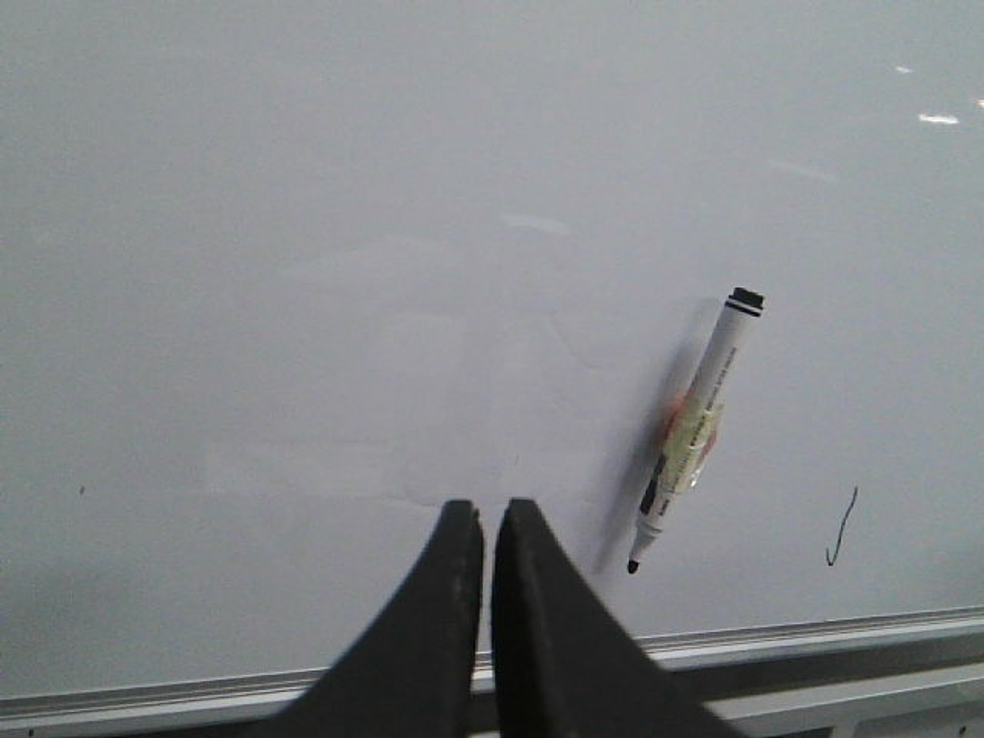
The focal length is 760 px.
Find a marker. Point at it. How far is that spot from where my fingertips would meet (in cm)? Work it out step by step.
Where the fingertips would meet: pixel (490, 554), depth ≈ 11.6 cm
Marker: pixel (692, 434), depth ≈ 33.2 cm
Ahead = object depth - fingertip depth = 33.2 - 11.6 = 21.6 cm
Right of the fingertips ≈ 8.8 cm
Down from the fingertips ≈ 0.9 cm
Straight-line distance = √(ahead² + right² + down²) = √(21.6² + 8.8² + 0.9²) = 23.3 cm
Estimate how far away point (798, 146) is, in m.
0.320
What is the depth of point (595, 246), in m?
0.300
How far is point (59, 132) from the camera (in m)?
0.224
